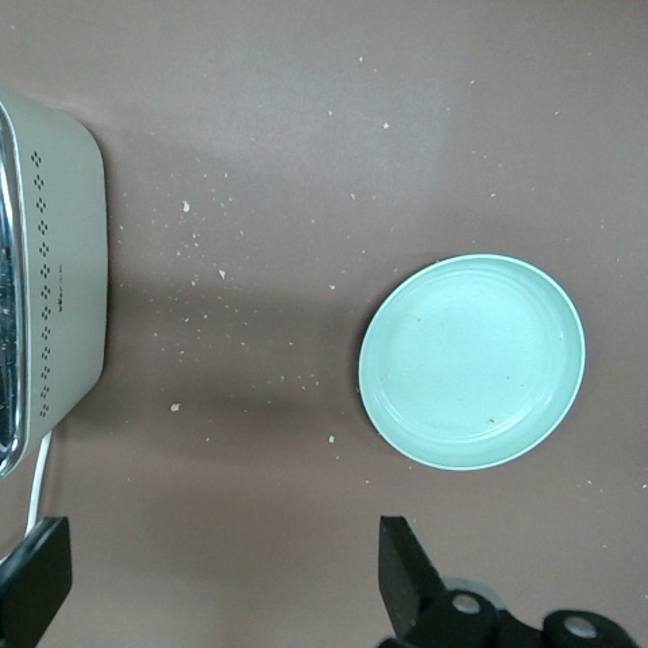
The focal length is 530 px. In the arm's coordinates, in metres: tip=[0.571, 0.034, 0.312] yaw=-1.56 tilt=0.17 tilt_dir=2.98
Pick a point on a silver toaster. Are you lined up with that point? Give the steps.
Silver toaster: at (46, 270)
Going straight down, the gripper lands at: (258, 309)
Offset right in the image ≈ -0.123 m
Offset up in the image ≈ 0.058 m
Image right, in the arm's axes = (cos(yaw), sin(yaw)) = (cos(-1.56), sin(-1.56)) = (0.011, -1.000)
Image up, in the arm's axes = (-sin(yaw), cos(yaw)) = (1.000, 0.011)
Move = offset right × image right + offset up × image up = -0.123 × (0.011, -1.000) + 0.058 × (1.000, 0.011) = (0.057, 0.124) m
Target = tip + move = (0.571, 0.034) + (0.057, 0.124) = (0.628, 0.158) m
Length of the move = √(0.057² + 0.124²) = 0.136 m
Lined up (within 0.02 m)? 0.136 ≥ 0.02, so no
